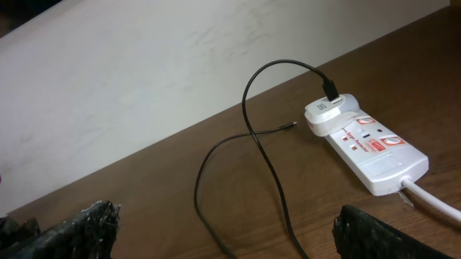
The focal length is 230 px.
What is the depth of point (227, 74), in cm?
58.6
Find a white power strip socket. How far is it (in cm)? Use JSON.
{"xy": [385, 161], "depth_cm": 25.5}
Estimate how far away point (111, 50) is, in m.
0.541
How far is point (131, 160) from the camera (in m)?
0.632
